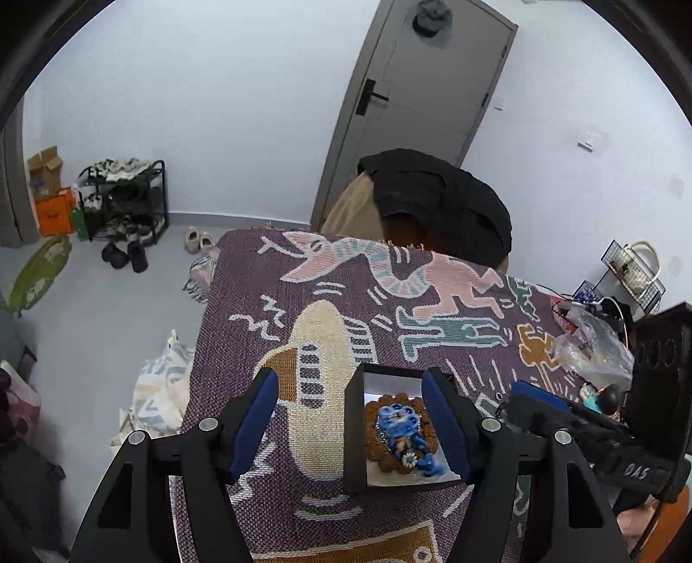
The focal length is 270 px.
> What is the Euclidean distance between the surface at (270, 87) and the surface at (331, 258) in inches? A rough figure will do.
Roughly 53 inches in a straight line.
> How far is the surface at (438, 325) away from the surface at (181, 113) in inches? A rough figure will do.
About 66 inches apart.
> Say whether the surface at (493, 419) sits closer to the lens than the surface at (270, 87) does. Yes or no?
Yes.
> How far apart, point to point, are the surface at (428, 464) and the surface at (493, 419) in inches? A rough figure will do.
That's roughly 7 inches.
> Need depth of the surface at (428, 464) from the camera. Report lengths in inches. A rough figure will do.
I'd estimate 8 inches.
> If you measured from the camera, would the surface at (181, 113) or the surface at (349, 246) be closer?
The surface at (349, 246) is closer.
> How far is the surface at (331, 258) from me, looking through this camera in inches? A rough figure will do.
The depth is 17 inches.
